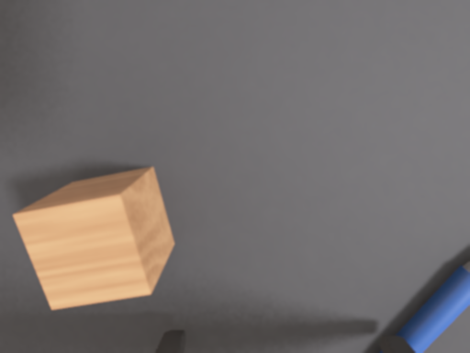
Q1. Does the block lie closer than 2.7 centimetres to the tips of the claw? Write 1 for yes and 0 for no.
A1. 0

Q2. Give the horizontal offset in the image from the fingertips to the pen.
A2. Right by 4.7 centimetres

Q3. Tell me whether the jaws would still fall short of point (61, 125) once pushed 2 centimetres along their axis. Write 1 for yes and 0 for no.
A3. 0

